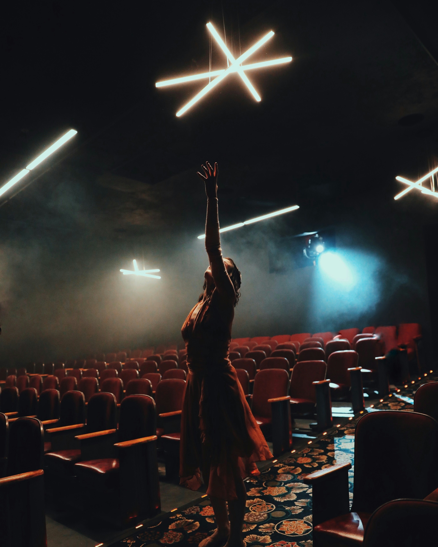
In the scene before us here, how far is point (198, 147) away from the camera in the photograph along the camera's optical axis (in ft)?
22.0

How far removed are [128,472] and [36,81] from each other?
4.63 meters

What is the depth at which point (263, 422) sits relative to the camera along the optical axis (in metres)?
3.35

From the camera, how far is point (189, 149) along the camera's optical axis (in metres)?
6.79

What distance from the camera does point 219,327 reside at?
1803mm

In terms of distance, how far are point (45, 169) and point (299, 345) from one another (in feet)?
19.2

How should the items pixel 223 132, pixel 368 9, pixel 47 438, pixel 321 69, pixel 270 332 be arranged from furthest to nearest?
pixel 270 332 → pixel 223 132 → pixel 321 69 → pixel 368 9 → pixel 47 438

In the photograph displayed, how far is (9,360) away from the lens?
10398 millimetres

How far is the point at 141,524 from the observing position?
230cm

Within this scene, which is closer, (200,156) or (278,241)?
(200,156)

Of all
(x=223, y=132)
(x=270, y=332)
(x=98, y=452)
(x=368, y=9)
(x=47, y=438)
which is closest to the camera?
(x=98, y=452)

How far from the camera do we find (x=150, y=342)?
1343cm

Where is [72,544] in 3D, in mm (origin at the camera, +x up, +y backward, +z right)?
(-1566, -2178, -847)

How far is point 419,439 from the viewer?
4.82 feet

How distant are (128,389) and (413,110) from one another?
6.10 metres

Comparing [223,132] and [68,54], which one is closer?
[68,54]

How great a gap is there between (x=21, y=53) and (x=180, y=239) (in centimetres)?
893

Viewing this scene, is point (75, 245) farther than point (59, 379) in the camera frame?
Yes

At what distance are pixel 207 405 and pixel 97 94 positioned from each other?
15.3ft

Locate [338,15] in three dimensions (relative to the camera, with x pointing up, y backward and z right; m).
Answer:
(2.86, -4.19, 1.32)

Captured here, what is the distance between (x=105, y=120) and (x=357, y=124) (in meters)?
4.13

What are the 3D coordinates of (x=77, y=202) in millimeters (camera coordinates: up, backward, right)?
(1724, -9141, -3422)

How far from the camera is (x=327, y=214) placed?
10.3 m
